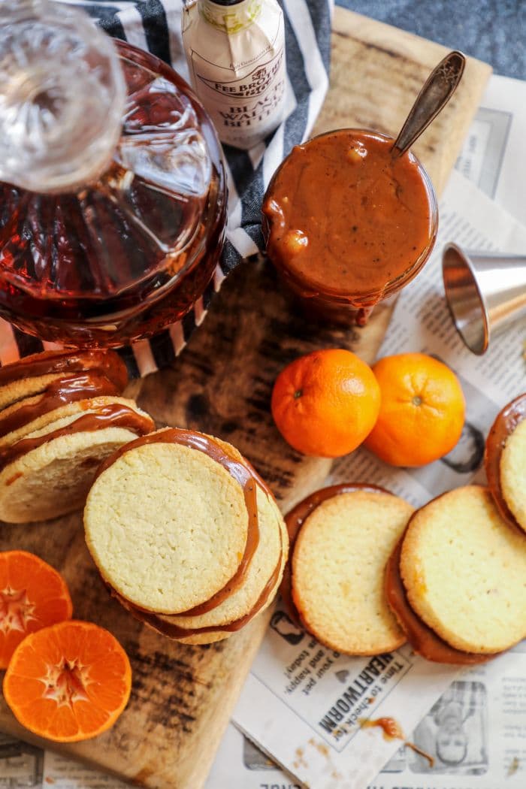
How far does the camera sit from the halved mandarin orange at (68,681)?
That's 47.9 centimeters.
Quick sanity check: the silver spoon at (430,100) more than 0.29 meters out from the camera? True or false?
True.
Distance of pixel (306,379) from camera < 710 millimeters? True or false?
True.
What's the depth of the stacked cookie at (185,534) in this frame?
About 45.0 centimeters from the camera.
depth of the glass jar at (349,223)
Somewhere near 44.4 centimeters.
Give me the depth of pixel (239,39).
Approximately 42.6 centimeters.
